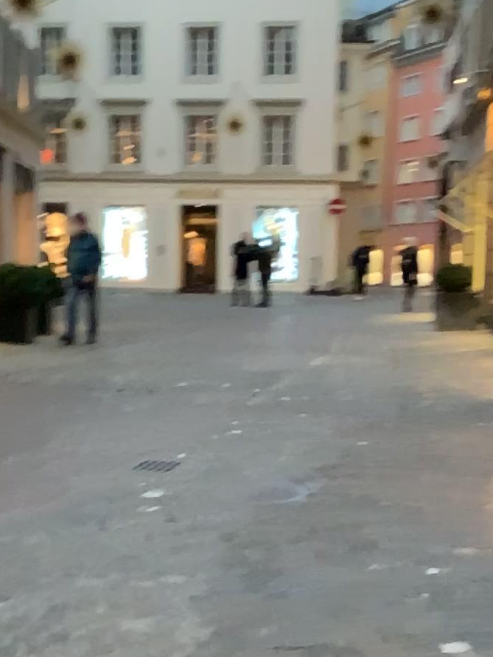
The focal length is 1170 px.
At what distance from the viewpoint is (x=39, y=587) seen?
13.8 feet

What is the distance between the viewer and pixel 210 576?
4.34 metres

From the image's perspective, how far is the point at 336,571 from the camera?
438 centimetres

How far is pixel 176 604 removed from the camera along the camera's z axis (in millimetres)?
4007

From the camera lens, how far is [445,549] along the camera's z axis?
4.64m
